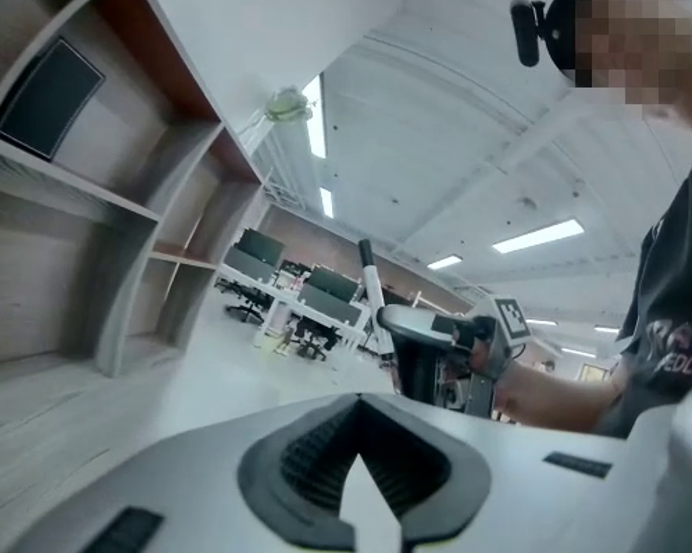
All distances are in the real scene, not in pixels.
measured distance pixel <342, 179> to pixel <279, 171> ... 136 centimeters
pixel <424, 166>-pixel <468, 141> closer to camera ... Pixel <468, 141>
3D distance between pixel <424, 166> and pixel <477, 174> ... 63 centimeters
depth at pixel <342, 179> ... 348 centimeters
